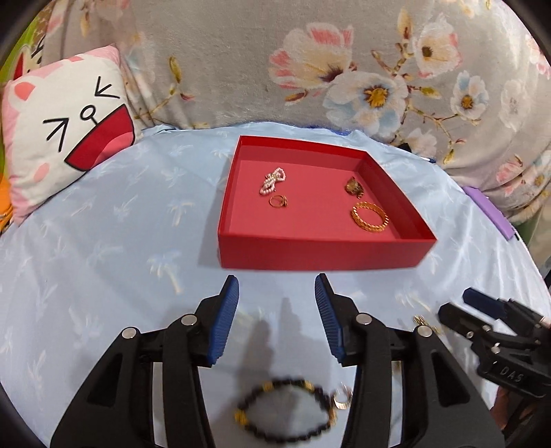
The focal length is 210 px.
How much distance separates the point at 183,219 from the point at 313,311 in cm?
18.1

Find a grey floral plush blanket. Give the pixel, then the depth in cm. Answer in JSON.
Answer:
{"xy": [241, 69], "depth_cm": 36.9}

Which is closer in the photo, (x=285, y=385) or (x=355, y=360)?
(x=355, y=360)

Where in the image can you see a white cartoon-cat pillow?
[62, 124]

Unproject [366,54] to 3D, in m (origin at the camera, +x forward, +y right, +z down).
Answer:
(0.321, 0.199, -0.370)

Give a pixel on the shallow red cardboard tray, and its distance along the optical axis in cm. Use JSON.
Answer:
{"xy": [320, 253], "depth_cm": 18.7}

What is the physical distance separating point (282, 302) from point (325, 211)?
0.498 feet

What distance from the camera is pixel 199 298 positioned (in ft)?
0.55

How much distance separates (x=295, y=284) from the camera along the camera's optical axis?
19.5 centimetres

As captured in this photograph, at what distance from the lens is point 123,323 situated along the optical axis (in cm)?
13.2

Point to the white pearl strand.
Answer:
(272, 181)

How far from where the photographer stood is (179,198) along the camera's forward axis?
0.27 meters

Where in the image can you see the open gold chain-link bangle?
[369, 216]

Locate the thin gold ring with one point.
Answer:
(278, 201)

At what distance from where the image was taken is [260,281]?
0.19 meters

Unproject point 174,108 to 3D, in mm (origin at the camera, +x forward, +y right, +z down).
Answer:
(423, -249, -285)

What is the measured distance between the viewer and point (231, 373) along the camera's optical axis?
4.90 inches

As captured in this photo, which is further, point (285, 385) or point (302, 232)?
point (302, 232)

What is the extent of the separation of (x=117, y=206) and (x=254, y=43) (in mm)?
401

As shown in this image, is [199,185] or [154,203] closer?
[154,203]

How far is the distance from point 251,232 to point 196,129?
387 millimetres

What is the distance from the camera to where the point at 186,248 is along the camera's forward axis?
0.21 meters

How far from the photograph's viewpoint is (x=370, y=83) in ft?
1.24
